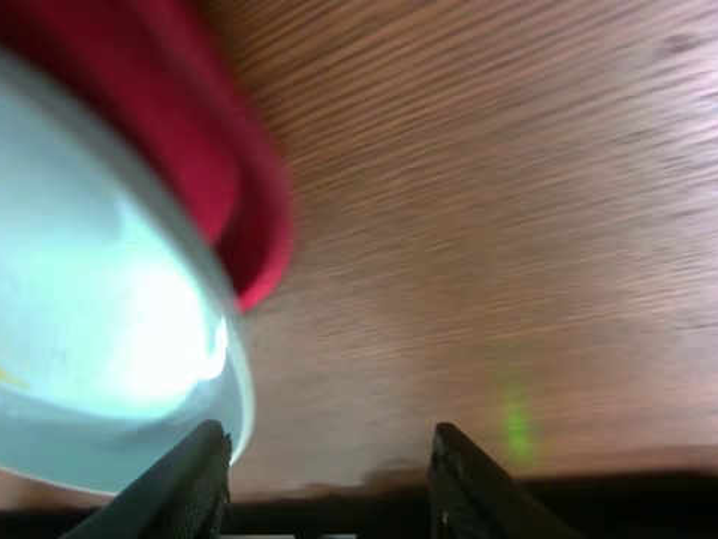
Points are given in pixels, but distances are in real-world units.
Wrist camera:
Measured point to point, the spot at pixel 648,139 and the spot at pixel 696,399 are 11.7 cm apart.
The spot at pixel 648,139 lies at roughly 10.7 cm from the camera.
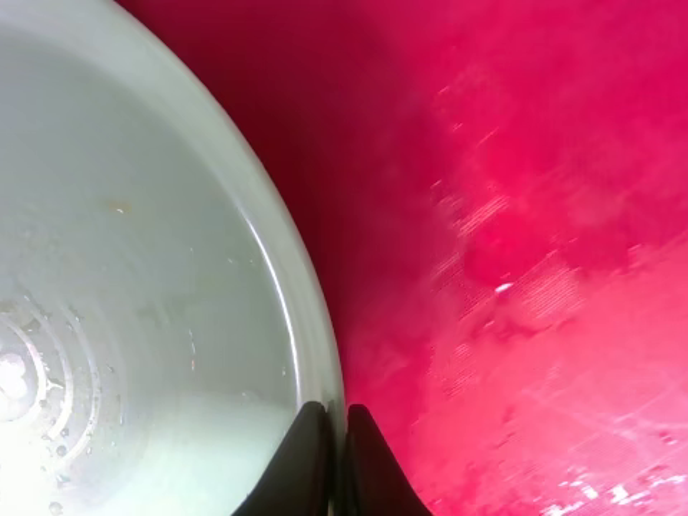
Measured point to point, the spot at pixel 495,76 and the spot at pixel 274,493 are 8.0 cm apart.
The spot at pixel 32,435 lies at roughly 12.1 cm from the camera.
